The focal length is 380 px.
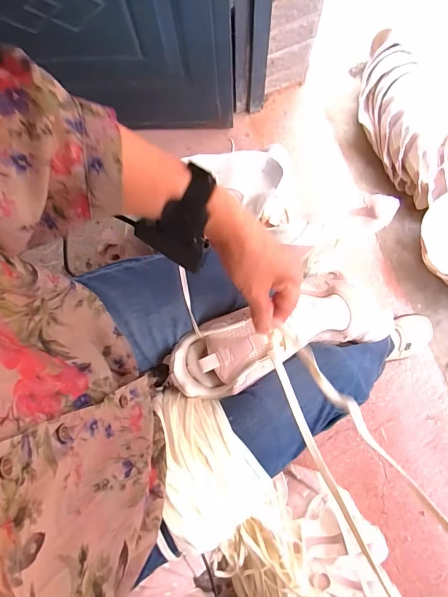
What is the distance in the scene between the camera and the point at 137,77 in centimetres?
80.8

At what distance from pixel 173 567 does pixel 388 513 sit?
46.2 cm

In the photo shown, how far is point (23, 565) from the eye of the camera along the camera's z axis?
19.4 centimetres

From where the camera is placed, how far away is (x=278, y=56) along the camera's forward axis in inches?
35.28

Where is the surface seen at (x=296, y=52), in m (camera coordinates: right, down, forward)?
(0.173, -0.585, 0.912)

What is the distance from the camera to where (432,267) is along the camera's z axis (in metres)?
0.81

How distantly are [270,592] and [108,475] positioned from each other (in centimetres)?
57.5

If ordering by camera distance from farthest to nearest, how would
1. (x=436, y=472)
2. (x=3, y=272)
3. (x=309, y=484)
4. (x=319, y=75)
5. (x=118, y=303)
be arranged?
(x=319, y=75)
(x=436, y=472)
(x=309, y=484)
(x=118, y=303)
(x=3, y=272)

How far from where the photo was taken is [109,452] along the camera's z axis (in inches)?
12.56

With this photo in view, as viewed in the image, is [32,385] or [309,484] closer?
[32,385]

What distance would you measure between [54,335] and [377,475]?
773mm

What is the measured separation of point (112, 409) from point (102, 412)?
0.03 metres

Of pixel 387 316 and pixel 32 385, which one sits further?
pixel 387 316

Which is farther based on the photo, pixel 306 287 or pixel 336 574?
pixel 336 574

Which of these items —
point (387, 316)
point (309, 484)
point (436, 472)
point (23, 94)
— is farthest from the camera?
point (436, 472)

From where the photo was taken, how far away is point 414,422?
2.766 ft

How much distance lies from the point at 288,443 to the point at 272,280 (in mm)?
211

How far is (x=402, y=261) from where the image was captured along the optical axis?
94.6cm

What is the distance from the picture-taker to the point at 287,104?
0.99m

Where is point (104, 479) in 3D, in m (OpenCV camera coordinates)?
(-0.090, 0.137, 0.292)

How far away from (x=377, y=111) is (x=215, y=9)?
18.10 inches

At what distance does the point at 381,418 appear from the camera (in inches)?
33.18

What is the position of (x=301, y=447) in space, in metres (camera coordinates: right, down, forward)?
(0.091, 0.174, 0.447)
